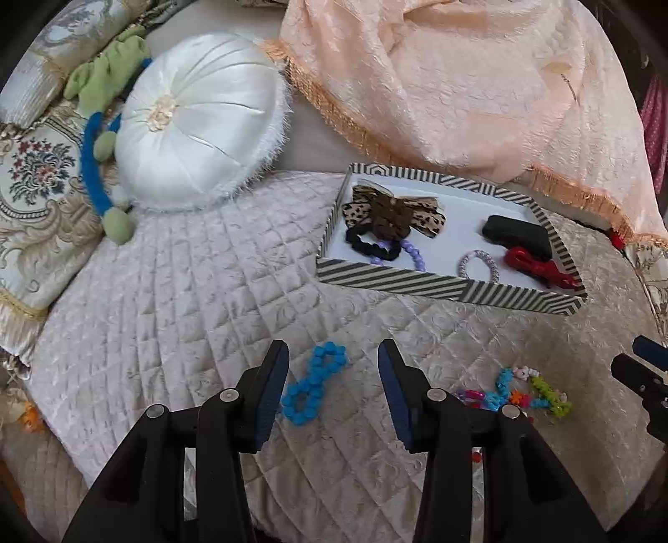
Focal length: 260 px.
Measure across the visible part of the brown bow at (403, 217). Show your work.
True size ≈ 13.1 cm
Edges: (346, 203), (442, 227)
Apparent size = √((442 - 346)² + (227 - 203)²) = 99 px
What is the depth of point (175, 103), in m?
0.296
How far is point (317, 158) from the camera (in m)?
0.489
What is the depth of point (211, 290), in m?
0.266
